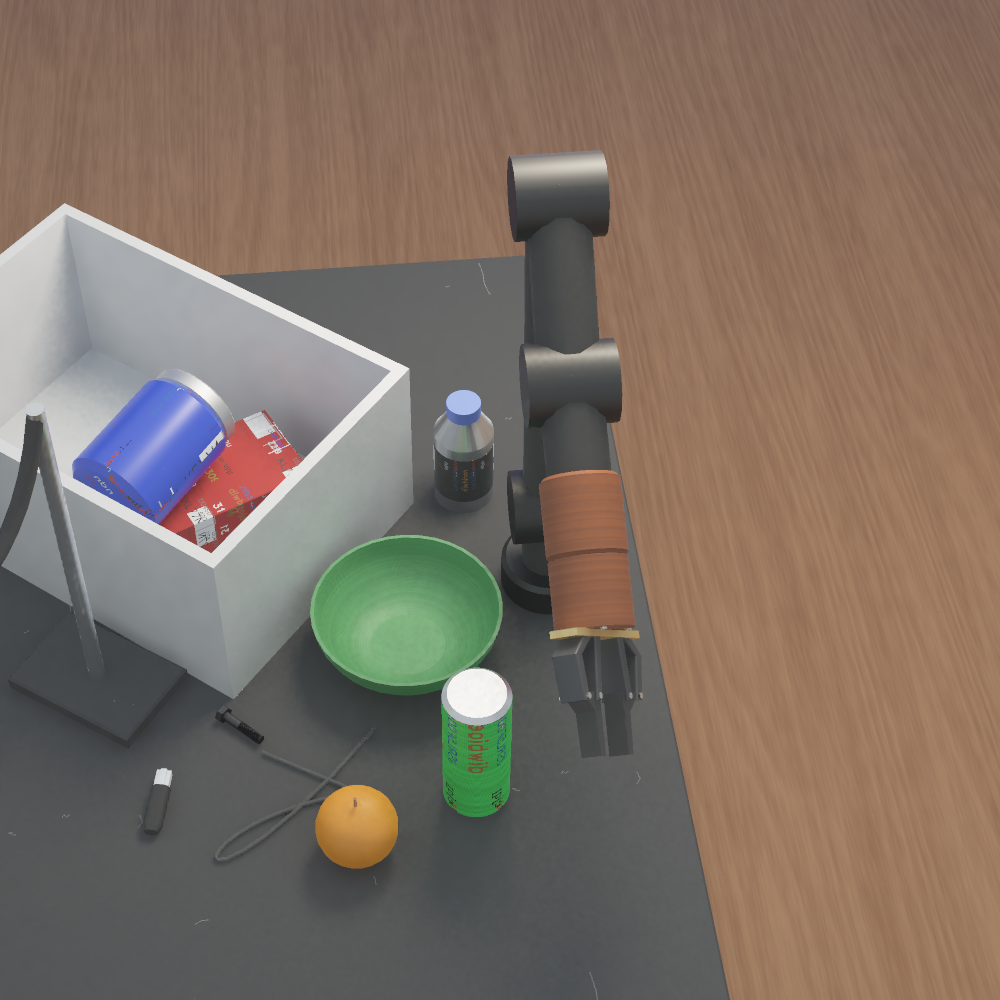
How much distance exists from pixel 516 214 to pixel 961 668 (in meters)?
1.307

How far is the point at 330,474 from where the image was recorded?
1.590 meters

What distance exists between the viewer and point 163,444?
1.602 meters

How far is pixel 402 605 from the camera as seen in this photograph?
167.5 centimetres

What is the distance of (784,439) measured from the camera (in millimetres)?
2761

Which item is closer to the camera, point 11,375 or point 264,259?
point 11,375

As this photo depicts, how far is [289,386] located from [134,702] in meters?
0.320

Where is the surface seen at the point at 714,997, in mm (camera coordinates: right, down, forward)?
(158, 367, 1442)

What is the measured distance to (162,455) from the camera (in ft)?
5.248

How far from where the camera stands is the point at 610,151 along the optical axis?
3183mm

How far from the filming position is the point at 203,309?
1.730 metres

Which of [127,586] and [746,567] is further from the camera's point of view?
[746,567]

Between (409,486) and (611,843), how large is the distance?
0.388 metres

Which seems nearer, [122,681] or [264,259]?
[122,681]

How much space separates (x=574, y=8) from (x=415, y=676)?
2.094 m

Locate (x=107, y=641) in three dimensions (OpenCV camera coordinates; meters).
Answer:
(-0.328, 0.118, 1.633)

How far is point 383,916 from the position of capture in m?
1.482

